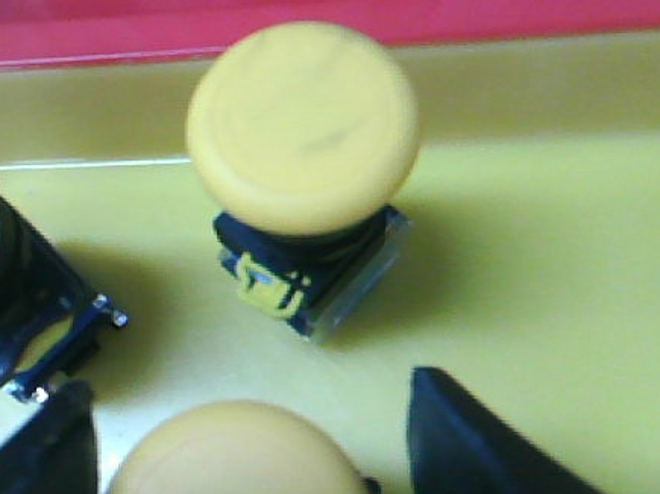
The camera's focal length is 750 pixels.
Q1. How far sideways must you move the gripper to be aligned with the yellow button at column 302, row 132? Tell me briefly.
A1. Approximately 6 mm to the right.

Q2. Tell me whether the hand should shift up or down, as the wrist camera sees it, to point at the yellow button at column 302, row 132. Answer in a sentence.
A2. Head up to aim at the yellow button at column 302, row 132.

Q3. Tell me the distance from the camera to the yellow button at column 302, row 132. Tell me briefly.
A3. It's 119 mm away.

